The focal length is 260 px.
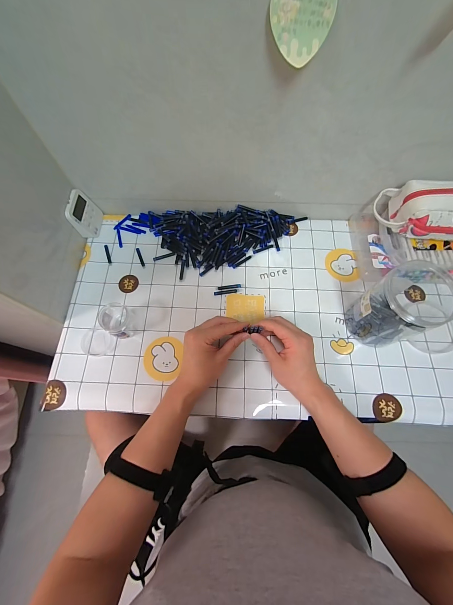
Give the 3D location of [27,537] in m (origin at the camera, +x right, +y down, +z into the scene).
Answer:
(-0.765, 0.904, 0.984)

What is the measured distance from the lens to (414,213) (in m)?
0.457

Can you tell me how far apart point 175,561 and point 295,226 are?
0.585 meters

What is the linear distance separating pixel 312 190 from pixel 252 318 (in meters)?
0.287

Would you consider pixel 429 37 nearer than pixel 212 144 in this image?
Yes

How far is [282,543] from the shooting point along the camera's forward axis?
0.287 metres

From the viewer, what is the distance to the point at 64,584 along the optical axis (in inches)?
9.74

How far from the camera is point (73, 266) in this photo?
524 millimetres

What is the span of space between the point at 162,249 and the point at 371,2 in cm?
45.7

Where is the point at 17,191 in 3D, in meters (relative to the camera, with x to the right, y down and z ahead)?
(-0.353, -0.188, 0.432)

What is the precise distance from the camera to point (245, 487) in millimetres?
390

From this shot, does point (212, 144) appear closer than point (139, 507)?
No

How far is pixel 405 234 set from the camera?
50.1 centimetres

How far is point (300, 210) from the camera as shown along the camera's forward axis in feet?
1.895

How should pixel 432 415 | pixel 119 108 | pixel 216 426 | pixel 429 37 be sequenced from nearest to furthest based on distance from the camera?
pixel 429 37 < pixel 119 108 < pixel 432 415 < pixel 216 426

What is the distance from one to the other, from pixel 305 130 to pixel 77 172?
16.99 inches

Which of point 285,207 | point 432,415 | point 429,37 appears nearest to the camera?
point 429,37

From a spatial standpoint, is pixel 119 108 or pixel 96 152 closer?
pixel 119 108

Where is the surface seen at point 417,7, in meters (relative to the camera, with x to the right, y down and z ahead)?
(0.208, -0.320, 0.277)

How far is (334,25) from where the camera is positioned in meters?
0.293

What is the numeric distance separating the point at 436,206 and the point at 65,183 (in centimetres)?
69.2

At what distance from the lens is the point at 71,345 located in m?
0.472

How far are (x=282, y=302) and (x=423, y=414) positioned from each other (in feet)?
1.014
